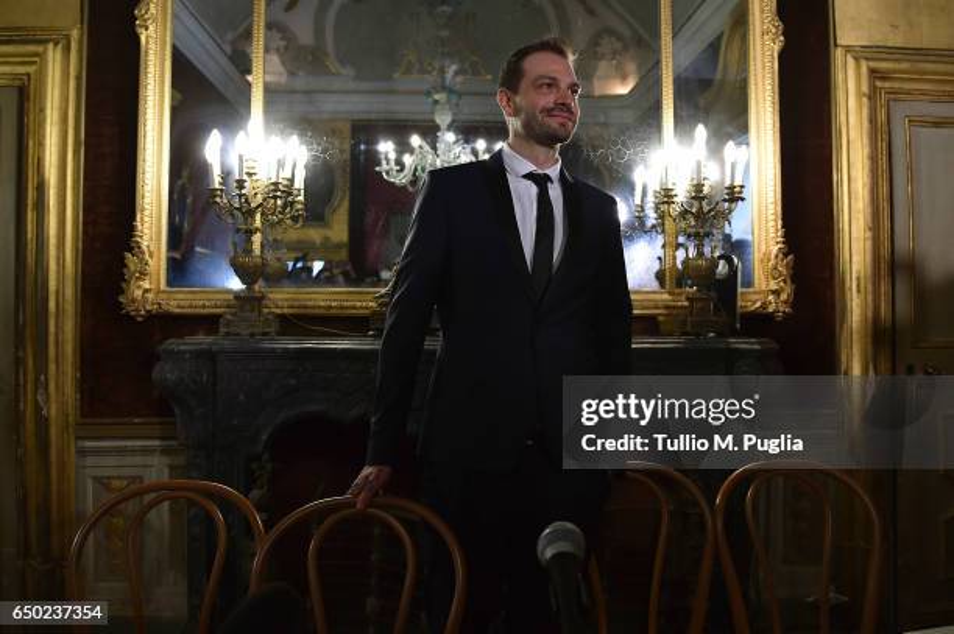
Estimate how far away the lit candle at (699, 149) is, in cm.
255.7
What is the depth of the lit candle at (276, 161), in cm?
263.1
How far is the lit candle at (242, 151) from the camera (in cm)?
245.7
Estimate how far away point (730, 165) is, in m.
2.57
